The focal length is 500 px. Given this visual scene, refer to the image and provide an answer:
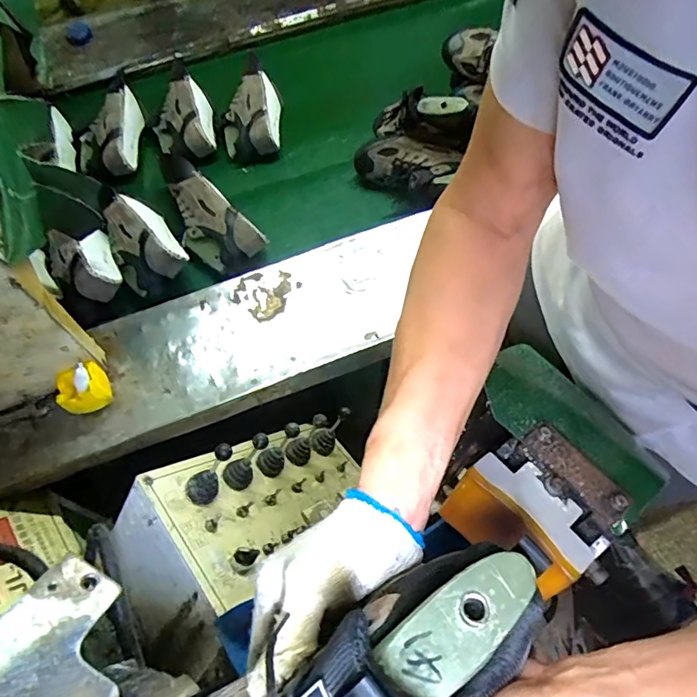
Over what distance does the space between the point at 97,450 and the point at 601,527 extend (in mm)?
686

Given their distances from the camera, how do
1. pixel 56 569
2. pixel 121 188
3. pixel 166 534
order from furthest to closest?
pixel 121 188 > pixel 166 534 > pixel 56 569

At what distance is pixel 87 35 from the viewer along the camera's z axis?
1251mm

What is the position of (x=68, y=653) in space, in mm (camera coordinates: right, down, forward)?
(-163, 177, 293)

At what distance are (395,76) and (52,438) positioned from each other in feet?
3.83

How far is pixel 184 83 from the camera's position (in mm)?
1127

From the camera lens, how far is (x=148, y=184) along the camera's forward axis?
108.4 cm

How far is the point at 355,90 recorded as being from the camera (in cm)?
128.1

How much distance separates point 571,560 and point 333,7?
1416 millimetres

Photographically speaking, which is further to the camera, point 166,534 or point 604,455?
point 166,534

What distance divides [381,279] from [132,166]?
62.9 centimetres

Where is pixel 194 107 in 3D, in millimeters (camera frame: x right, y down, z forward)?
(-346, -541, 1132)

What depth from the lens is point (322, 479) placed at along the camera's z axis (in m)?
0.77

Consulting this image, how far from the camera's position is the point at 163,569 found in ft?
1.96

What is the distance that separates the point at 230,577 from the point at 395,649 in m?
0.39

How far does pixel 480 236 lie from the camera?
14.98 inches

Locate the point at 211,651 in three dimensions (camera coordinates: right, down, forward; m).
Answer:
(-0.148, 0.328, 0.546)

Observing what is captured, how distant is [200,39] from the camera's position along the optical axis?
1.27 m

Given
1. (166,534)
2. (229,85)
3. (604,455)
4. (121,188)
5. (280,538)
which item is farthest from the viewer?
(229,85)

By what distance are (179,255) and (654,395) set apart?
75.9 cm

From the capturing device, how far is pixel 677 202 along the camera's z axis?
249mm

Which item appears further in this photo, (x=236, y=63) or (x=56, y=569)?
(x=236, y=63)

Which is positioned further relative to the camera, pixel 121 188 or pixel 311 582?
pixel 121 188
